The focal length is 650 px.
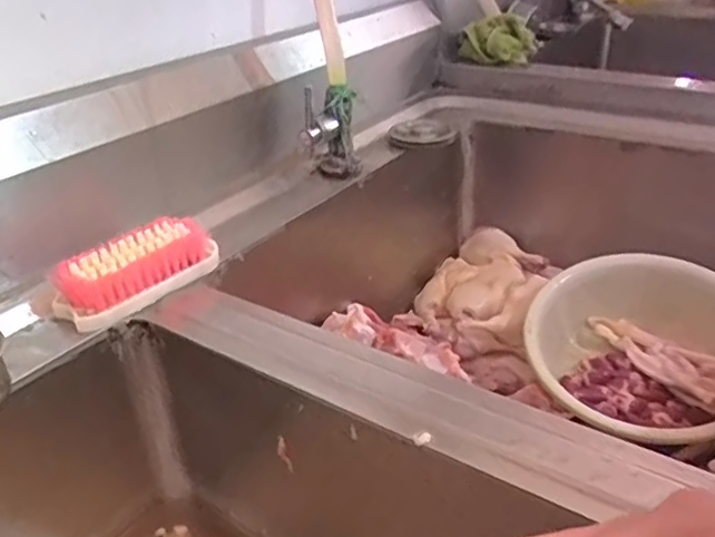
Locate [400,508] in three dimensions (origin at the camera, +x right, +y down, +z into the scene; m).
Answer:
(0.028, 0.154, 0.416)

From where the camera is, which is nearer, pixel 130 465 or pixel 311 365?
pixel 311 365

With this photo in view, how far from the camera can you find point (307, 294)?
0.746 meters

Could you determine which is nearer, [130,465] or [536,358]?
[130,465]

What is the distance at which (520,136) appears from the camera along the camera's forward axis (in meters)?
0.873

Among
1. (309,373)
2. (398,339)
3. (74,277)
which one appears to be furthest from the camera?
(398,339)

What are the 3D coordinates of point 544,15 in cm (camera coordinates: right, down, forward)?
(37.5, -50.9, 129.9)

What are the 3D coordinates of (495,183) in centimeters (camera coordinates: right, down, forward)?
(20.6, -12.8, 96.8)

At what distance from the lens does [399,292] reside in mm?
880

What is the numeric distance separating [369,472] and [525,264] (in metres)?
0.549

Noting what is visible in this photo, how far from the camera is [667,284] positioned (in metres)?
0.762

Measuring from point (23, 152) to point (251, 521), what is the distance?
34.9 cm

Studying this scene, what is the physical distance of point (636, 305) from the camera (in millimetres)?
812

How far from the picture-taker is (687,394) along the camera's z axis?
707 millimetres

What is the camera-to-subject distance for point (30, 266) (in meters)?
0.523

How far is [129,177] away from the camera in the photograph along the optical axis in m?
0.577

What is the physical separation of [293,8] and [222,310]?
1.421ft

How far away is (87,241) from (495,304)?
509 millimetres

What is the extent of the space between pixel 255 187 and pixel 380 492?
1.226 ft

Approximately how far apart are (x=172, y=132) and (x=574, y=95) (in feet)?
1.963

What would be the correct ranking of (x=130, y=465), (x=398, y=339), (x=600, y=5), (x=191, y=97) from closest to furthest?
1. (x=130, y=465)
2. (x=191, y=97)
3. (x=398, y=339)
4. (x=600, y=5)

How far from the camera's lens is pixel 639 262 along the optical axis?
0.767 meters

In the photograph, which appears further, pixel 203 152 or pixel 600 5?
pixel 600 5
